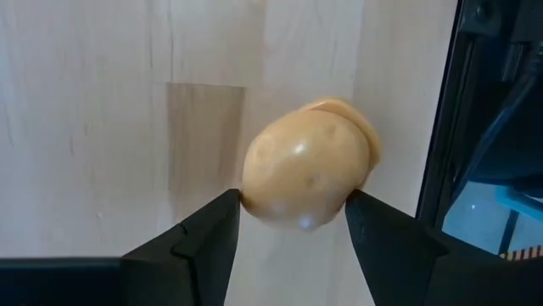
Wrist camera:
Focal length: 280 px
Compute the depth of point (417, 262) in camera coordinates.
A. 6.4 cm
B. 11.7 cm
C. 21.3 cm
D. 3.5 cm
A. 6.4 cm

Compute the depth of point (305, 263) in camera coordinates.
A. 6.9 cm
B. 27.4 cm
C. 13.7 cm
C. 13.7 cm

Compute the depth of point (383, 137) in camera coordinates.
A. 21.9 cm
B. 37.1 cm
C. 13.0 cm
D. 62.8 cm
C. 13.0 cm

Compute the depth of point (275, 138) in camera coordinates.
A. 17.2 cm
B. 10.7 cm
B. 10.7 cm

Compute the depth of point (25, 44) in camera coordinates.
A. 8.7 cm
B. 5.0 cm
A. 8.7 cm

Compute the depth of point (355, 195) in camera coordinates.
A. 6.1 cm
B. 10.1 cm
B. 10.1 cm

